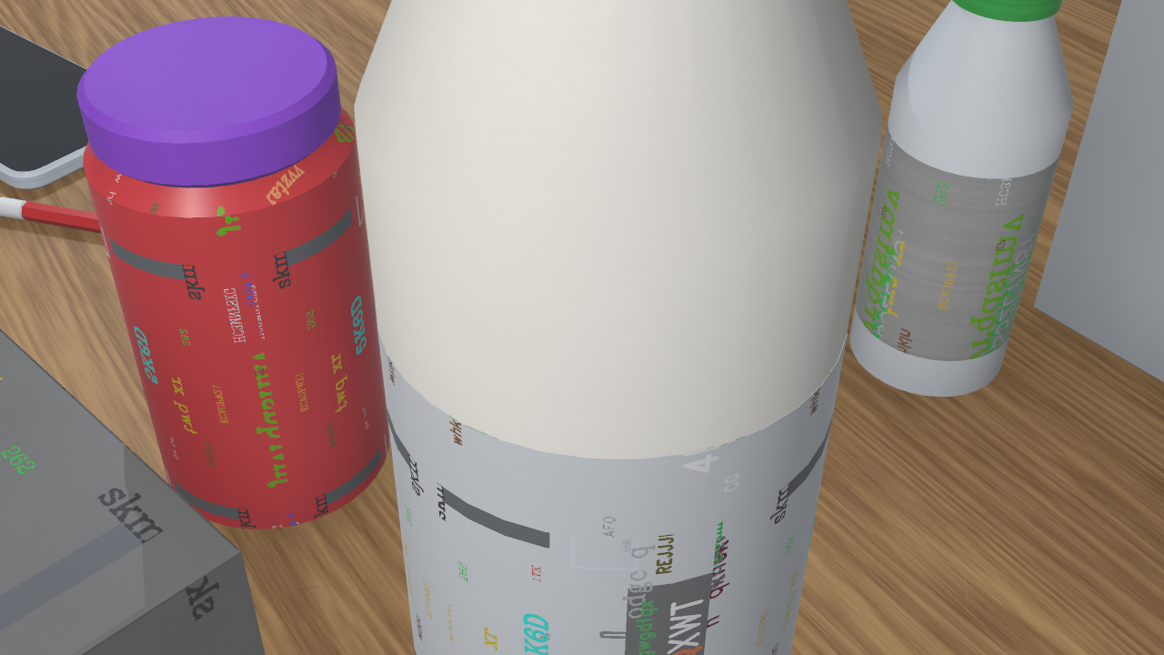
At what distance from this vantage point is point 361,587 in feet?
1.173

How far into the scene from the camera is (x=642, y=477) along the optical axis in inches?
7.37

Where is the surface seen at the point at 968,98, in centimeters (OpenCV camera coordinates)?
(10.5, -6.2, 35.8)

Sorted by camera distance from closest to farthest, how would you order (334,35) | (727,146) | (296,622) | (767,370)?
(727,146), (767,370), (296,622), (334,35)

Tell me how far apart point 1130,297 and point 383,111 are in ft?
1.036

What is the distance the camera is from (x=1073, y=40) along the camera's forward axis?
611 mm

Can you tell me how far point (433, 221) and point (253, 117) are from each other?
0.459 ft

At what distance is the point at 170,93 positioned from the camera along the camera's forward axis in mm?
303

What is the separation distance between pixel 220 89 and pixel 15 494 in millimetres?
101

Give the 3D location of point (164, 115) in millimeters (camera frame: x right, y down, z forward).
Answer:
(-94, -47, 295)

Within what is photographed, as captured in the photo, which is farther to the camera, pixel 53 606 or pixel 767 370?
pixel 53 606

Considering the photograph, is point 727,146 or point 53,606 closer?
point 727,146

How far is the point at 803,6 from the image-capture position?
6.45 inches

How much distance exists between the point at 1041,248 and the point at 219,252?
0.309 m

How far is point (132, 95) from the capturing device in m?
0.302

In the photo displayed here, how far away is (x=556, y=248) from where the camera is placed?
16.3cm

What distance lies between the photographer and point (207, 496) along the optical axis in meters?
0.360

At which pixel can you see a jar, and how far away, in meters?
[240,264], 0.309 meters
